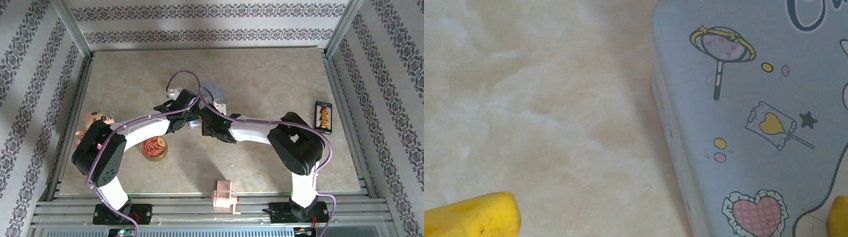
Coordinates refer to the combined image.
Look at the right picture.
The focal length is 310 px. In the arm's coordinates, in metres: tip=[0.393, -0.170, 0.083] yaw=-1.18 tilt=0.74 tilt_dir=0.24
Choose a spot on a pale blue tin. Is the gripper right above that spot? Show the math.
Pale blue tin: at (803, 128)
Where the gripper would land: (656, 201)
Error right in the image: about 0.041 m
Error up in the image: about 0.025 m
Image right, in the arm's axes = (cos(yaw), sin(yaw)) = (cos(-1.18), sin(-1.18)) = (0.381, -0.925)
Image up, in the arm's axes = (-sin(yaw), cos(yaw)) = (0.925, 0.381)
Move = error right * image right + error up * image up = 0.041 * (0.381, -0.925) + 0.025 * (0.925, 0.381) = (0.039, -0.028) m
Target = tip + move = (0.393, -0.170) + (0.039, -0.028) = (0.432, -0.198) m
Distance to move = sqrt(0.039^2 + (-0.028)^2) = 0.048 m
Lined up (within 0.02 m)? 0.048 >= 0.02, so no
